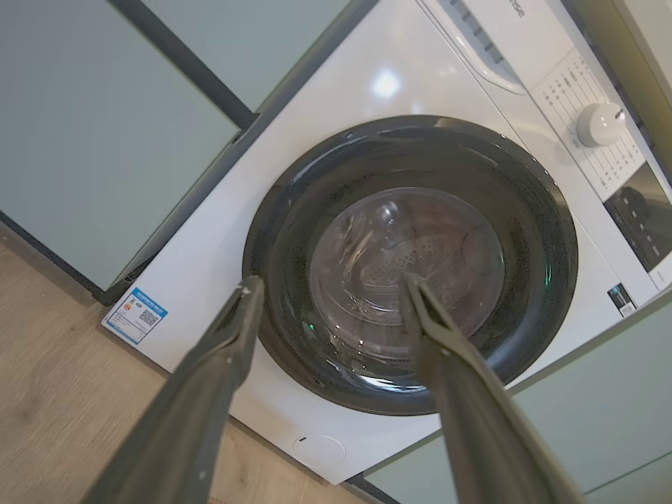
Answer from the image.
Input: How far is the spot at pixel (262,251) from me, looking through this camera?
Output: About 49.2 cm from the camera.
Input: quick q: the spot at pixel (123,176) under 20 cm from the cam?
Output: no
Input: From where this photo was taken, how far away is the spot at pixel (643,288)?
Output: The spot at pixel (643,288) sits about 52.7 cm away.
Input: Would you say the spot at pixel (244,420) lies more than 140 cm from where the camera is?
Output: no
